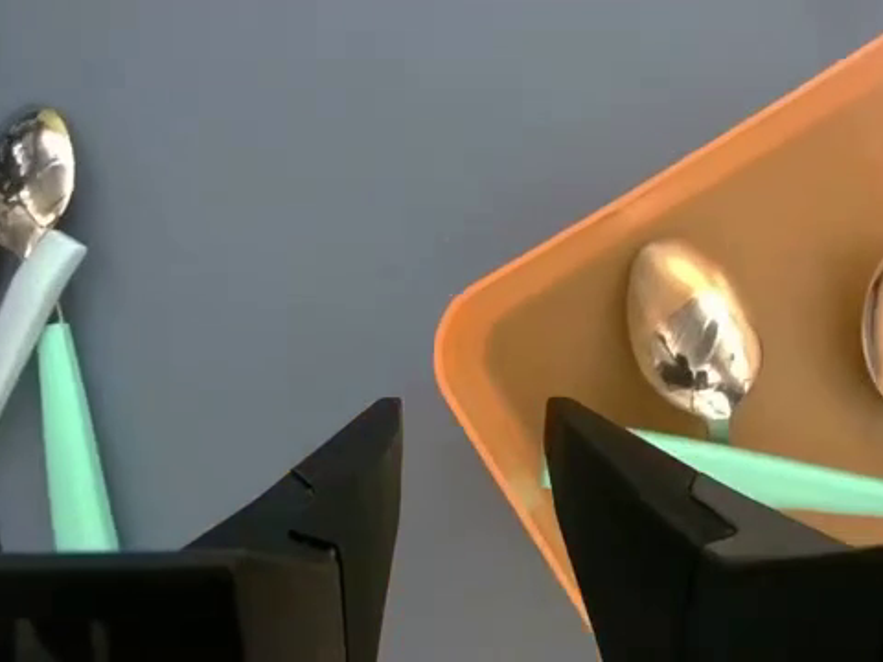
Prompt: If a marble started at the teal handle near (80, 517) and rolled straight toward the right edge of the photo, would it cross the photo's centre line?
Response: yes

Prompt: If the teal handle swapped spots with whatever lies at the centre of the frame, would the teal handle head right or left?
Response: right

